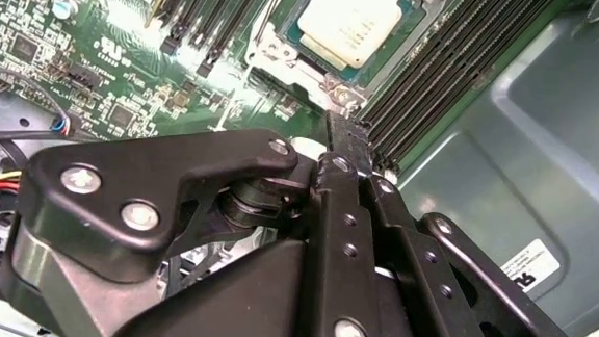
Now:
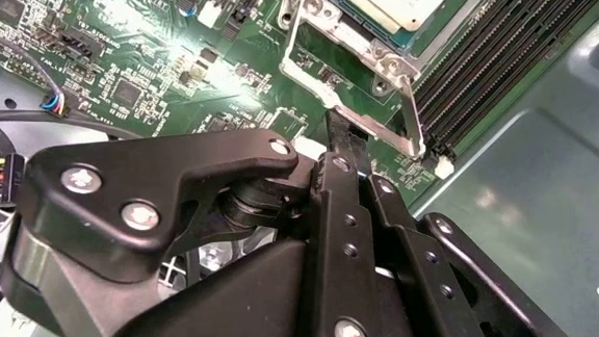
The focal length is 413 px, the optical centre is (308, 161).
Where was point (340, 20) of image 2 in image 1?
[297, 58]
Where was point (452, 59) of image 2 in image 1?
[394, 90]
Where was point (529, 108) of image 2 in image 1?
[460, 130]
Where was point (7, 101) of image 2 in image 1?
[22, 120]
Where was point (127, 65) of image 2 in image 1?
[121, 93]
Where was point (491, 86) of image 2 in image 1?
[428, 112]
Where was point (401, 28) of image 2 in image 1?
[348, 66]
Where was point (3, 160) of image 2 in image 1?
[20, 173]
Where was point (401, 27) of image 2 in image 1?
[348, 65]
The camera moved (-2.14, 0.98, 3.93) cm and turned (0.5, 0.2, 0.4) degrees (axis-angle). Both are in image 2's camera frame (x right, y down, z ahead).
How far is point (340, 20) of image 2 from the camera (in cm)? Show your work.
Same point in image 1: (297, 58)
Lens distortion: small
Without the rotation = (297, 58) rotated by (-0.5, -0.2, -0.4) degrees = (295, 62)
Shift in x = 295 − 340 = -45 px
Pixels from centre = 295 − 308 = -13 px
Depth = (focal length × move right − pixels from centre × move ahead) ÷ shift = (413 × (-2.14) − (-13) × 3.93) ÷ (-45) = (-883.82 − (-51.09)) ÷ (-45) = -832.73 ÷ (-45) = 18.5 cm
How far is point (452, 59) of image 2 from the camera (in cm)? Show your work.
Same point in image 1: (394, 90)
Lens distortion: small
Without the rotation = (394, 90) rotated by (-0.5, -0.2, -0.4) degrees = (392, 93)
Shift in x = 392 − 452 = -60 px
Pixels from centre = 392 − 308 = 84 px
Depth = (focal length × move right − pixels from centre × move ahead) ÷ shift = (413 × (-2.14) − 84 × 3.93) ÷ (-60) = (-883.82 − 330.12) ÷ (-60) = -1213.94 ÷ (-60) = 20.2 cm
